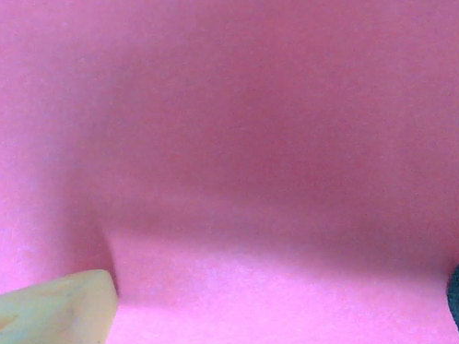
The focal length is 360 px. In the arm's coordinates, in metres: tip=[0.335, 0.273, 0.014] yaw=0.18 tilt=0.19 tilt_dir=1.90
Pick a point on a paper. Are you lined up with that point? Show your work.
Paper: pixel (278, 111)
Where the gripper would land: (285, 278)
Gap right in the picture ≈ -0.001 m
Gap up in the picture ≈ 0.046 m
Picture right, in the arm's axes = (cos(yaw), sin(yaw)) = (cos(0.18), sin(0.18)) = (0.984, 0.179)
Picture up, in the arm's axes = (-sin(yaw), cos(yaw)) = (-0.179, 0.984)
Move = gap right * picture right + gap up * picture up = -0.001 * (0.984, 0.179) + 0.046 * (-0.179, 0.984) = (-0.009, 0.045) m
Target = tip + move = (0.335, 0.273) + (-0.009, 0.045) = (0.326, 0.318) m
Length of the move = sqrt((-0.009)^2 + 0.045^2) = 0.046 m
Lined up (within 0.02 m)? 0.046 >= 0.02, so no
